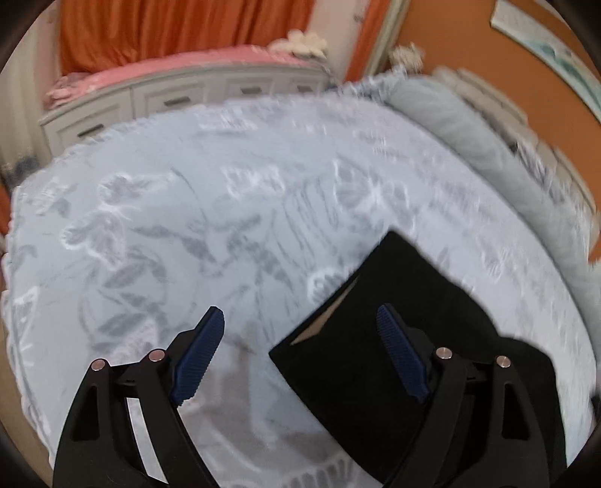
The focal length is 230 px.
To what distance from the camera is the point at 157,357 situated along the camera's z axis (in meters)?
0.066

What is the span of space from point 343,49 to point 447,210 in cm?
171.8

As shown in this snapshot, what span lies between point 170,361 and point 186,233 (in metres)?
0.131

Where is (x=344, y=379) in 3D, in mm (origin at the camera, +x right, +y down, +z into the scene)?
(28, 85, 125)

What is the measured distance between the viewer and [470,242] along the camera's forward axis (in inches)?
11.24

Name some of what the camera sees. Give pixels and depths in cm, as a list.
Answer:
- butterfly-print bedspread [188, 225]: 18.4 cm

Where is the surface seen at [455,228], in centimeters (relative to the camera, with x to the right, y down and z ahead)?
(23.9, -2.5, 29.6)

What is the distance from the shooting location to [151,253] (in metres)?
0.158

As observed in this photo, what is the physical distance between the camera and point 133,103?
72.4 cm

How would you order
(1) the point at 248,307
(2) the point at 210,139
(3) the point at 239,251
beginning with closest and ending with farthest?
1. (1) the point at 248,307
2. (3) the point at 239,251
3. (2) the point at 210,139

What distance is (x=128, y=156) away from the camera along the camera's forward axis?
0.744 feet

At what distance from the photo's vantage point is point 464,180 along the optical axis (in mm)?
463

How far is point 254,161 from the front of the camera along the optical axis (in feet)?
0.863

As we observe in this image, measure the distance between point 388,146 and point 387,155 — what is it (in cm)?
5.6

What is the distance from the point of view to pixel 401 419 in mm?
109

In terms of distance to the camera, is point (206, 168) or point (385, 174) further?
point (385, 174)

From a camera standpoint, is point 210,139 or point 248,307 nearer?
point 248,307

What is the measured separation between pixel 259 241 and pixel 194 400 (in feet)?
0.434
